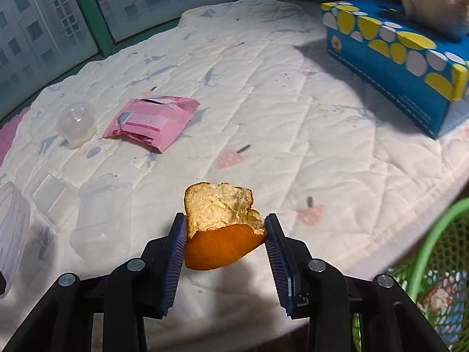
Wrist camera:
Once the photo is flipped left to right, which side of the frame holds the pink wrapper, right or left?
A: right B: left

A

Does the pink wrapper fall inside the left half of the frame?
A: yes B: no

A

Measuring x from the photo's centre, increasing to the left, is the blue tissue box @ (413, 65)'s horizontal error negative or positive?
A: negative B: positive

A

